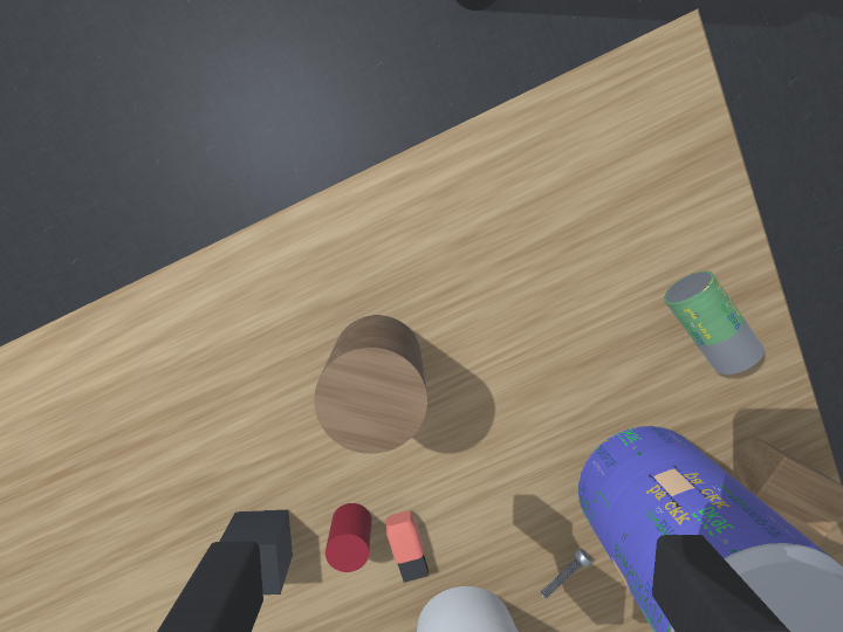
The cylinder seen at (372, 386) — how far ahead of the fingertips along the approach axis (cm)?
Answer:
It's 10 cm.
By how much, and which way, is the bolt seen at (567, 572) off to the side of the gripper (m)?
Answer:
0.08 m right, roughly.
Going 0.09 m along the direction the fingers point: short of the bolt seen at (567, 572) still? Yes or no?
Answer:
yes
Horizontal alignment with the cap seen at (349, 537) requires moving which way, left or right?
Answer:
That's left.
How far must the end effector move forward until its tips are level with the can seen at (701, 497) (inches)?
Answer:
4 in ahead.
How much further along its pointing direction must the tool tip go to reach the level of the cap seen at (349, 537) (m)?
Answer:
0.13 m in the pointing direction.
